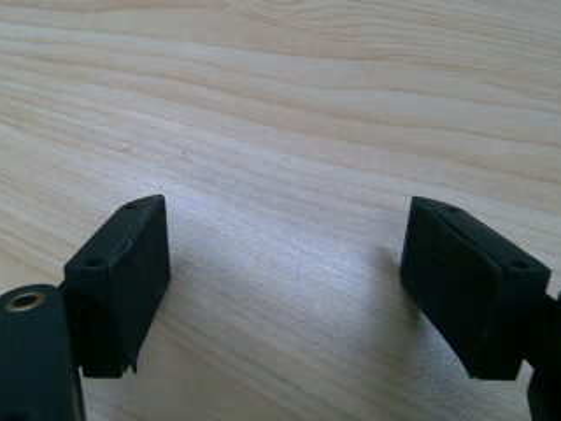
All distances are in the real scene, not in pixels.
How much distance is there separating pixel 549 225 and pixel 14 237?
0.157 m

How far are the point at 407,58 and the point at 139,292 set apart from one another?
5.21 inches

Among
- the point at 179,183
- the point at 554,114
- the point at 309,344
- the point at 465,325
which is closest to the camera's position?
the point at 465,325

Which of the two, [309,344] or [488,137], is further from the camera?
[488,137]

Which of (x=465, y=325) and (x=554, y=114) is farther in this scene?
(x=554, y=114)

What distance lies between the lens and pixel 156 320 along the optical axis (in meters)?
0.097

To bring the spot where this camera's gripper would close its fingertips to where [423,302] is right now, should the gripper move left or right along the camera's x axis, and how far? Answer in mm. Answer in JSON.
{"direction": "right", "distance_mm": 31}

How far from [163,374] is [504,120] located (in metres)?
0.136

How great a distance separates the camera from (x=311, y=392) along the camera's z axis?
91mm

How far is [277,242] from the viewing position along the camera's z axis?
0.109m

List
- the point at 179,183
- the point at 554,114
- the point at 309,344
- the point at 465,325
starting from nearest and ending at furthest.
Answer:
1. the point at 465,325
2. the point at 309,344
3. the point at 179,183
4. the point at 554,114

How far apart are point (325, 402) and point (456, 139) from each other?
0.094m

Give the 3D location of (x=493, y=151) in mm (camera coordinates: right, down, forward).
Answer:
(70, -19, 130)

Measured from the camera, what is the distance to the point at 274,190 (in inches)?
4.63

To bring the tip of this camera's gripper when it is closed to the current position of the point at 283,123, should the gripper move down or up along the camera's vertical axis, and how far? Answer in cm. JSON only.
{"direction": "up", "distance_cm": 3.6}

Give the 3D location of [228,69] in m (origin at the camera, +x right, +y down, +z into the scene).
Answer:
(-0.020, -0.053, 0.142)

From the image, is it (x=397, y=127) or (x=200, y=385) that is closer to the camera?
(x=200, y=385)

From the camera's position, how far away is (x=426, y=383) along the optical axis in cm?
9.4

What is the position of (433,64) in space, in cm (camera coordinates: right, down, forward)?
(5.9, -5.6, 15.0)

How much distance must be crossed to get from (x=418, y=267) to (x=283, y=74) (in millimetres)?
89

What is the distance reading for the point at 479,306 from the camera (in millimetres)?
67

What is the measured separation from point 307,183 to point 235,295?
0.136 ft

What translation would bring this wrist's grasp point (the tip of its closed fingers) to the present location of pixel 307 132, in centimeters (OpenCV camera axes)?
(0.8, -3.3, 1.7)

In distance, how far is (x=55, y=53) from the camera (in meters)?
0.142

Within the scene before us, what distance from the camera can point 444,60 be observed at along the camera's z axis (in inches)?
5.93

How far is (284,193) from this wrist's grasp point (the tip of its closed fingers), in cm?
1.2

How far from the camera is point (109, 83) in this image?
0.136m
